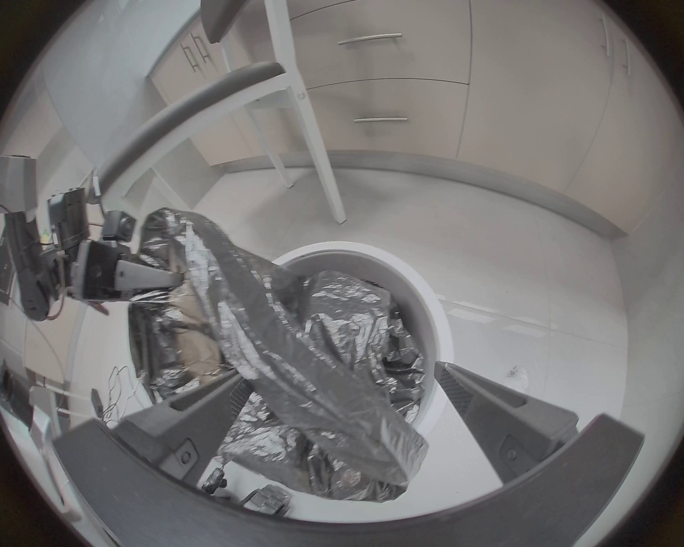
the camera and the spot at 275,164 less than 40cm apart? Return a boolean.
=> false
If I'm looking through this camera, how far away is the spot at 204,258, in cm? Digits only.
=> 8.9
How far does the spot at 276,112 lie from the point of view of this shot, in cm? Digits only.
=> 49.8
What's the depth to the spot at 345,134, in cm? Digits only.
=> 51.5
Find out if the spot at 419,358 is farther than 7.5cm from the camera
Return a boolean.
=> true
